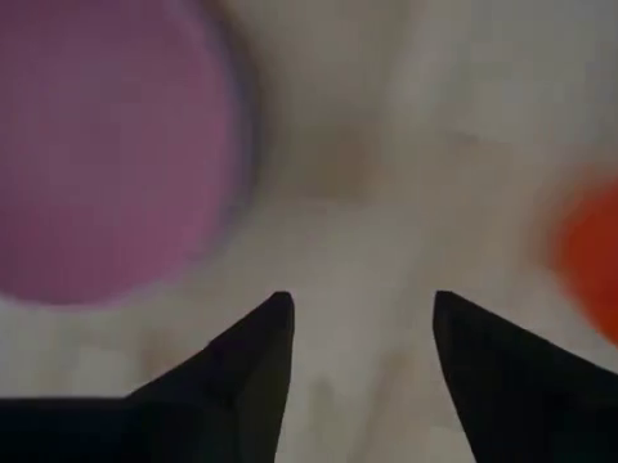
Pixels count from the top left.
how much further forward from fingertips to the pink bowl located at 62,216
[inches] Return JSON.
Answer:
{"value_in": 3.7}
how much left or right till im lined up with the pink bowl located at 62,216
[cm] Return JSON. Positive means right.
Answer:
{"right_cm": -14.1}
